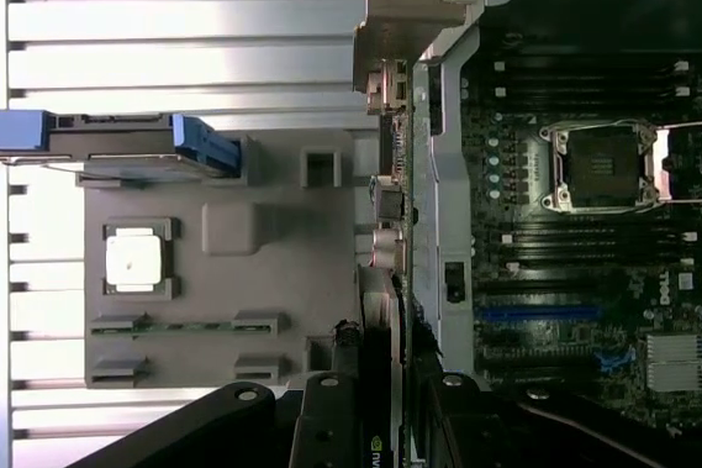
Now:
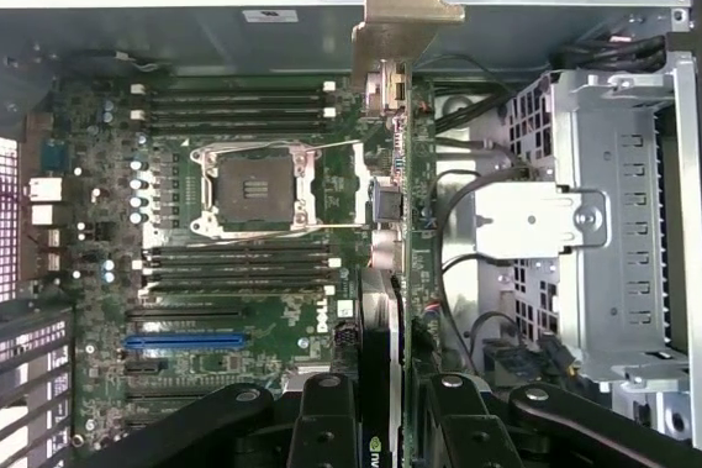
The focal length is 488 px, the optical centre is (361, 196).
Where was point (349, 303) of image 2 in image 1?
[690, 276]
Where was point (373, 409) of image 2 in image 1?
moved
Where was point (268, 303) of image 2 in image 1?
[613, 276]
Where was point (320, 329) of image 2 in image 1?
[662, 301]
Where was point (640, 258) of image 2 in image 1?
out of view
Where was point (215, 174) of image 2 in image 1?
[564, 151]
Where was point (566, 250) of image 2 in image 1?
out of view
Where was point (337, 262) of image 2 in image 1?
[693, 236]
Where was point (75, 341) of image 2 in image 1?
hidden
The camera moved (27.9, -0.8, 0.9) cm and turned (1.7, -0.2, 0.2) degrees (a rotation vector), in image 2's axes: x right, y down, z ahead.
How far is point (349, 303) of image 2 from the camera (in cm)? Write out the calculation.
Same point in image 1: (690, 276)
Lens distortion: small
Without the rotation = (690, 276) rotated by (-1.7, 0.2, -0.2) degrees = (695, 290)
Disparity in x = 695 - 349 = 346 px
Pixels from centre = 695 - 361 = 334 px
Depth = (focal length * move right - pixels from centre * move ahead) / disparity = (488 * 27.9 - 334 * 0.9) / 346 = (13615.2 - 300.6) / 346 = 13314.6 / 346 = 38.5 cm
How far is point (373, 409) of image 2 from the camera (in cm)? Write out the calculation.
Same point in image 1: it moved, so can't triangulate
Depth by eye ~ 12.8 cm
